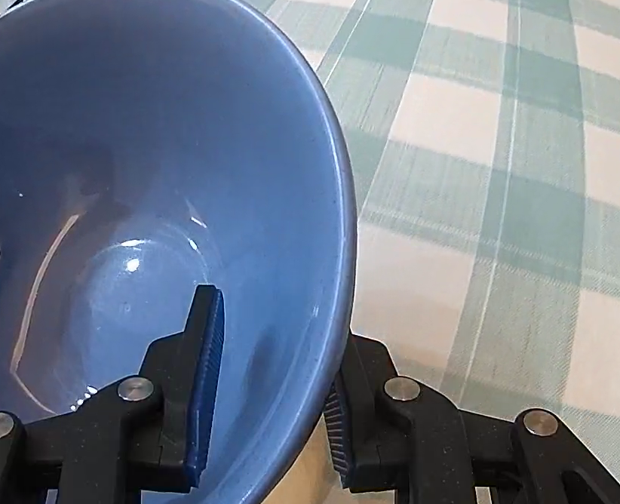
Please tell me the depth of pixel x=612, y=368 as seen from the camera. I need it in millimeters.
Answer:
about 246 millimeters
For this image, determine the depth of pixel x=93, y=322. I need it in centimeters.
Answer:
about 16.1 centimeters
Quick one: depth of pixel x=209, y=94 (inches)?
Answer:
about 5.3 inches
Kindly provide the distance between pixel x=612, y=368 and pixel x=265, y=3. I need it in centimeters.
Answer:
about 45.7 centimeters
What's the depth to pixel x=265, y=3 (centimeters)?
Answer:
about 43.6 centimeters
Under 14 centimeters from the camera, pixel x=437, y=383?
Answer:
no
